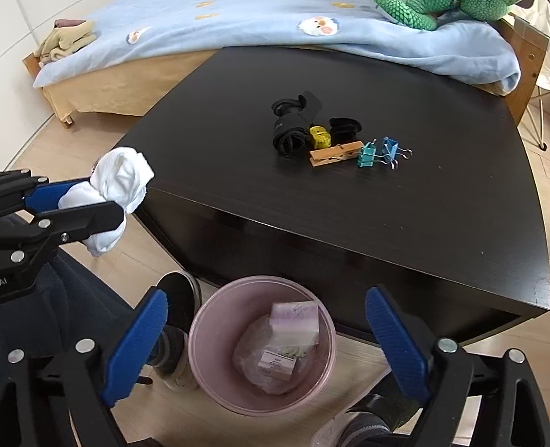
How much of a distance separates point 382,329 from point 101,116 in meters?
1.581

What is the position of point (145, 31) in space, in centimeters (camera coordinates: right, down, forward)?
(-36.0, -53.9, 57.0)

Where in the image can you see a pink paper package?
(295,316)

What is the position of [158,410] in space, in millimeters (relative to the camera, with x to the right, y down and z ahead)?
(-258, 426, 474)

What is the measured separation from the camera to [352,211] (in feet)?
0.806

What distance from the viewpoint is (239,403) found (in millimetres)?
333

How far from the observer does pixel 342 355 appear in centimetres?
51.5

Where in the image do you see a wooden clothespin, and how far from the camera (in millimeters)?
[334,154], 272 millimeters

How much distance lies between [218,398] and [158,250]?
49.5cm

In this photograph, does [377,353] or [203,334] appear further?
[377,353]

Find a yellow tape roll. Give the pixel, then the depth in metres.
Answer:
(319,137), 0.287 metres

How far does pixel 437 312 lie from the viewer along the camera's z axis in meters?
0.292

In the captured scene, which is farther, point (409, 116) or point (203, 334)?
point (203, 334)

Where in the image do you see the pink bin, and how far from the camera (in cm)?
(216,382), 36.5 cm

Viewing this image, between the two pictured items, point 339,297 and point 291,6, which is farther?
point 291,6

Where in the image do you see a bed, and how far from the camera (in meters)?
(247, 26), 0.482 meters

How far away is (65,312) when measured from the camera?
0.225 meters

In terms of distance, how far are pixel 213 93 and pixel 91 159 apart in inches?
36.24

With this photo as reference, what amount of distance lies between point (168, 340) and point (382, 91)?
550 mm

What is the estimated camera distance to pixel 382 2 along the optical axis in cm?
37.6

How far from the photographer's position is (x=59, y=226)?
10.6 centimetres

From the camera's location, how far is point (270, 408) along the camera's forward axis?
13.78 inches

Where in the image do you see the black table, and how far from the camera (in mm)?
[399,213], 238 mm
